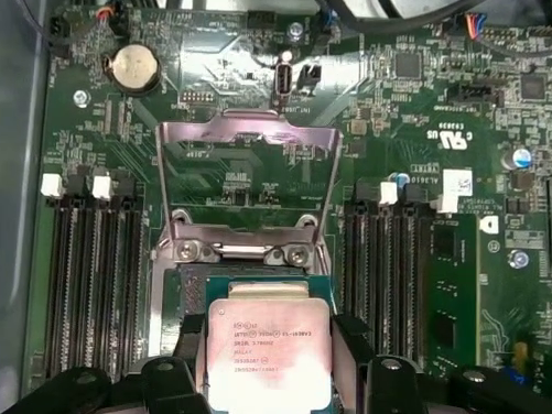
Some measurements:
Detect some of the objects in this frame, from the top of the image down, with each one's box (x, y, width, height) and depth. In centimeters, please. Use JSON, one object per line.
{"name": "metal CPU socket bracket", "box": [156, 110, 186, 164], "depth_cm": 18.7}
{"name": "black memory slot", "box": [44, 203, 30, 176], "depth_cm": 18.5}
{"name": "black memory slot", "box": [343, 205, 21, 111], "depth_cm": 18.7}
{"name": "black memory slot", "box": [68, 206, 26, 161], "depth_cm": 18.6}
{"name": "black memory slot", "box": [388, 206, 19, 150], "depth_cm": 18.4}
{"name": "black memory slot", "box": [117, 210, 25, 167], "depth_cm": 18.6}
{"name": "black memory slot", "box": [94, 210, 24, 162], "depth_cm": 18.6}

